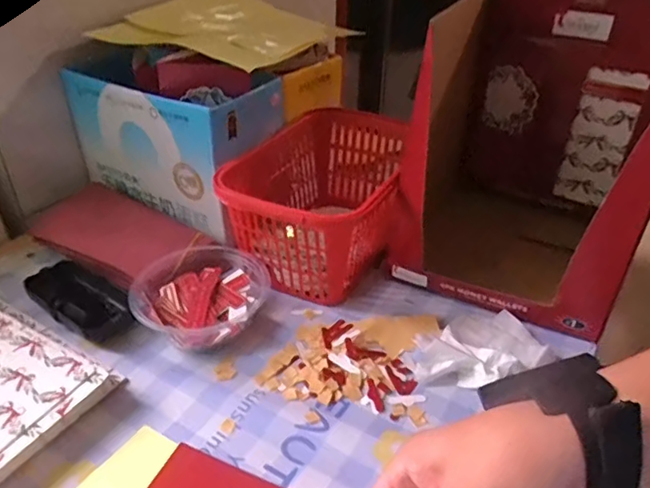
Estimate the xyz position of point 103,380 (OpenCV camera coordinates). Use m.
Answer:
(-0.164, 0.101, 0.397)

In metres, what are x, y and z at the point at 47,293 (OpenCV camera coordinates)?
(-0.245, 0.043, 0.474)

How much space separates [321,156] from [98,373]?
1.141 feet

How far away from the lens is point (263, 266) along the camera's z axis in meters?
0.509

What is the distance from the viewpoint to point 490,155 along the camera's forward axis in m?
0.626

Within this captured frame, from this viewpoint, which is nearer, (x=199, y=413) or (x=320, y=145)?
(x=199, y=413)

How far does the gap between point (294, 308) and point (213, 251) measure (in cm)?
9.4

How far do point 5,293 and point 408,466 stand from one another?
16.63 inches

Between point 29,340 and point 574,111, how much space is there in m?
0.563

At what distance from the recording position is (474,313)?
19.66 inches

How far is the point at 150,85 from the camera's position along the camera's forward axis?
1.671 feet

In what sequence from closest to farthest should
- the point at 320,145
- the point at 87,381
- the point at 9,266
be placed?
1. the point at 87,381
2. the point at 9,266
3. the point at 320,145

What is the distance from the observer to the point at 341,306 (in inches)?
19.73

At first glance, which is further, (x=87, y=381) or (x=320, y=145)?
(x=320, y=145)

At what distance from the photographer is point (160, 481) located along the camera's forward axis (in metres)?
0.350

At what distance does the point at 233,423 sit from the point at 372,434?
0.102 metres

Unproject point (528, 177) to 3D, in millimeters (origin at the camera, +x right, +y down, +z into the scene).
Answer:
(235, -77, 620)

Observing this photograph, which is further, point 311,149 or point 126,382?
point 311,149

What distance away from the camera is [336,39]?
722mm

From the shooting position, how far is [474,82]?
23.52 inches

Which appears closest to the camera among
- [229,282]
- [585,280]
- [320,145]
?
[585,280]

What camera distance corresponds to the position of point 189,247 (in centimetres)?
50.8
